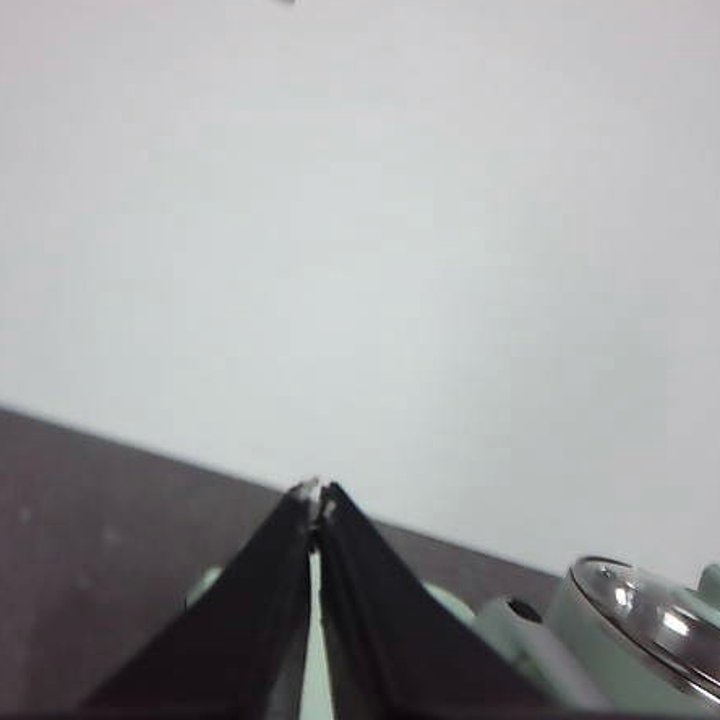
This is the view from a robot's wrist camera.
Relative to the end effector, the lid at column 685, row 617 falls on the right.
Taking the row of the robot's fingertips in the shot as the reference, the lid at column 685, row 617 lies below it.
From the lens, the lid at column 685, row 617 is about 428 millimetres away.
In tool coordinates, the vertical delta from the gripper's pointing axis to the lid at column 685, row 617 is 234 millimetres down.
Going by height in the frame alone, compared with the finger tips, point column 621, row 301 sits higher.
